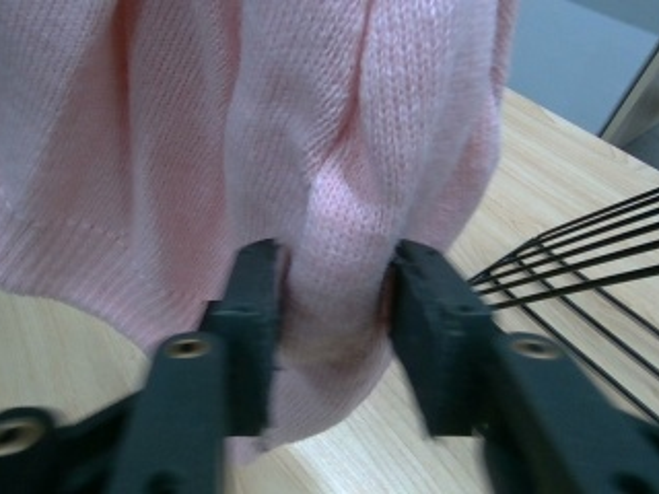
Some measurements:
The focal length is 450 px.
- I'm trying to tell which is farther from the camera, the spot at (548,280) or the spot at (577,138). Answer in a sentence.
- I think the spot at (577,138).
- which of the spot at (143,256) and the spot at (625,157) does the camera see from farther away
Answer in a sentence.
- The spot at (625,157) is deeper.
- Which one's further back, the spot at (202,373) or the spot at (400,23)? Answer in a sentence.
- The spot at (400,23) sits farther back.
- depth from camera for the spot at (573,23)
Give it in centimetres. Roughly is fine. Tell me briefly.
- 130 centimeters or so.
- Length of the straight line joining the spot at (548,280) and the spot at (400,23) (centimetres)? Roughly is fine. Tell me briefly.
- roughly 31 centimeters
